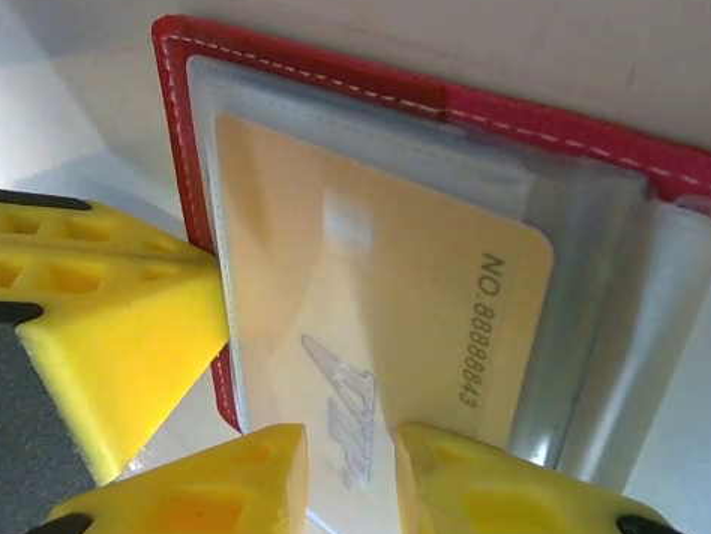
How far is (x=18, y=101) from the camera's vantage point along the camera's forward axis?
17.7 centimetres

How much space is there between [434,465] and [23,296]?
69 millimetres

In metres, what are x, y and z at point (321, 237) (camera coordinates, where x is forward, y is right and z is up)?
(0.086, -0.005, 0.004)

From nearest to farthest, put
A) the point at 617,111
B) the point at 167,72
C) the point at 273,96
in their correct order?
1. the point at 617,111
2. the point at 273,96
3. the point at 167,72

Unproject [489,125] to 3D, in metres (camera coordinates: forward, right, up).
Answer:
(0.068, 0.016, 0.017)

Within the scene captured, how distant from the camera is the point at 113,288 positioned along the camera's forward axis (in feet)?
0.334

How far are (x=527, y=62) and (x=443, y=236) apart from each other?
0.86 inches

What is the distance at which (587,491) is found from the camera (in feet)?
0.229

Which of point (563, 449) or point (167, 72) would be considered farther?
point (167, 72)

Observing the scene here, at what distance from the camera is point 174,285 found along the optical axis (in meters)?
0.107

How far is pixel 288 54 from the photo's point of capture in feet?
0.285

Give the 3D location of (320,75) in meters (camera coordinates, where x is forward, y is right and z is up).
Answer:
(0.084, -0.005, 0.028)

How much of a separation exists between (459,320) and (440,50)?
0.034m

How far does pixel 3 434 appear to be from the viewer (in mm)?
94

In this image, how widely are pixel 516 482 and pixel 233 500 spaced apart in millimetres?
34

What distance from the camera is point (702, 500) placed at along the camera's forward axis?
0.070m

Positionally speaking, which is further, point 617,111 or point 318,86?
point 318,86

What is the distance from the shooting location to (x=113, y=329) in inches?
3.81

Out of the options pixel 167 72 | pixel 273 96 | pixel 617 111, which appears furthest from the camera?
pixel 167 72

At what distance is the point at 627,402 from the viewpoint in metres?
0.069

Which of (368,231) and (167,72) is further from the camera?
(167,72)

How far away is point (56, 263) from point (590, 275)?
89mm
